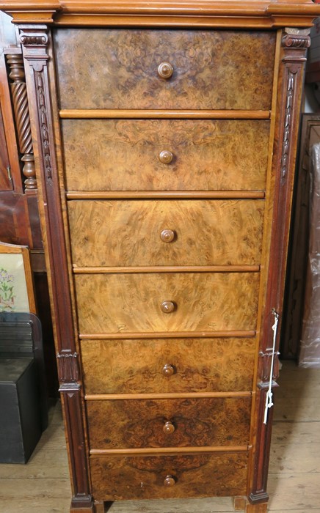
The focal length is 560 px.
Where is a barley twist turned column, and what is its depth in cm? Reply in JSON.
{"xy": [22, 119], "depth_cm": 184.7}
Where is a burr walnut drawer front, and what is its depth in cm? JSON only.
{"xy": [164, 67], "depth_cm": 129.0}
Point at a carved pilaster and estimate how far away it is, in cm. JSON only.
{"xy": [277, 241], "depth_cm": 141.5}
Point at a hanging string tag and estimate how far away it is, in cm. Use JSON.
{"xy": [272, 364], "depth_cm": 151.8}
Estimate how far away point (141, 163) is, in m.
1.360
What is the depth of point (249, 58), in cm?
130.6
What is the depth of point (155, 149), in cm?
135.2
